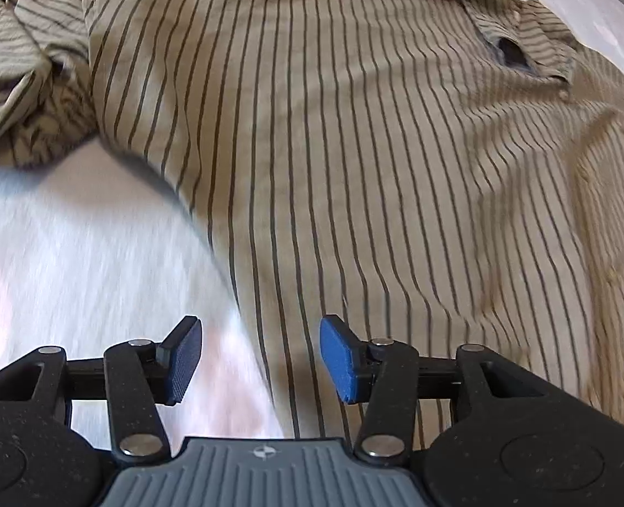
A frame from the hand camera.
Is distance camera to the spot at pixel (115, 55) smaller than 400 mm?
Yes.
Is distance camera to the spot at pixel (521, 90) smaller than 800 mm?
Yes.
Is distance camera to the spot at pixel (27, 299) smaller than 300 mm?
Yes.
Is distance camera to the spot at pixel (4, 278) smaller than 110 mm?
No.
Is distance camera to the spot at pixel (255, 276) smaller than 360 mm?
Yes.
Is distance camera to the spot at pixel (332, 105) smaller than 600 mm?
Yes.
